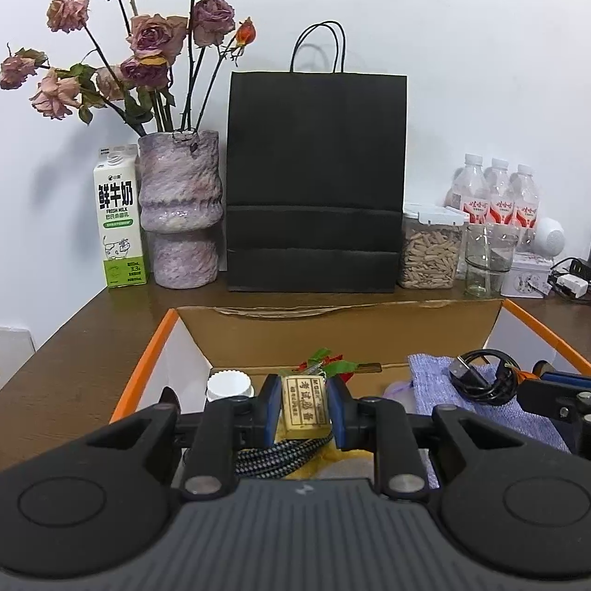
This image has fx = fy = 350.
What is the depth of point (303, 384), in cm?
14.4
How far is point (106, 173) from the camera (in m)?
0.450
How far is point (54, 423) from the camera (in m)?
0.232
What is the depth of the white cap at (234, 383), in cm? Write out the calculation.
Real size ≈ 3.8 cm
Edge pixels: (206, 387), (251, 382)
Size in pixels = √((251 − 206)² + (387 − 382)²) = 45 px
Distance = focal length × real size ÷ size in pixels = 350 × 3.8 ÷ 45 = 29.6 cm
